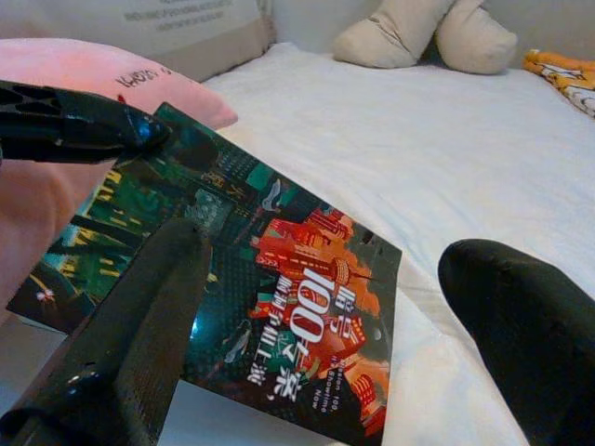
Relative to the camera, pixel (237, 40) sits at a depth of 903 millimeters.
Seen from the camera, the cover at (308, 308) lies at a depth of 222 millimeters.
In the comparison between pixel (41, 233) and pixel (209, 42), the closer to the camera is pixel (41, 233).
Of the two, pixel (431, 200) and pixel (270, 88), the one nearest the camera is pixel (431, 200).
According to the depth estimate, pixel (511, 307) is 75 millimeters from the camera.
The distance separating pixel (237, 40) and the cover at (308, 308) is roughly 848 millimeters.
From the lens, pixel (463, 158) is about 555 millimeters away.
